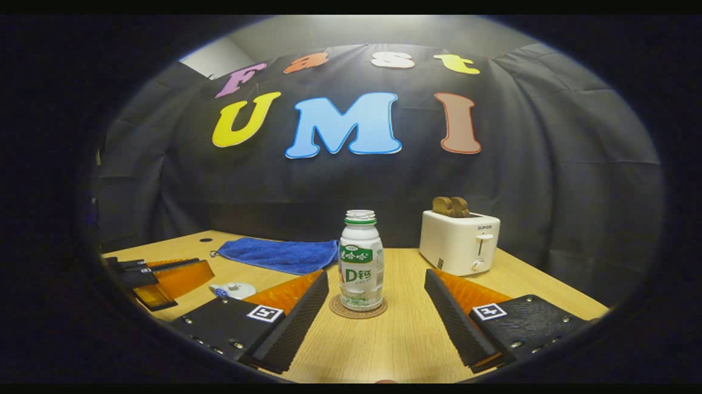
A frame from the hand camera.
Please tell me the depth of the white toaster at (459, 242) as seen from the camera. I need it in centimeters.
Estimated at 29.1 cm.
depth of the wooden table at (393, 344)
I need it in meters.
The camera is 0.140 m from the wooden table at (393, 344).
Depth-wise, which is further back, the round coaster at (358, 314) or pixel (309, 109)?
That would be pixel (309, 109).
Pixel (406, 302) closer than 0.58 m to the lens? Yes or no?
Yes.
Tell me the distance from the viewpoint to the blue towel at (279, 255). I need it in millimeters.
411 mm from the camera.
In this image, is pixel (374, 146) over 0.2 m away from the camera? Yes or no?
Yes.
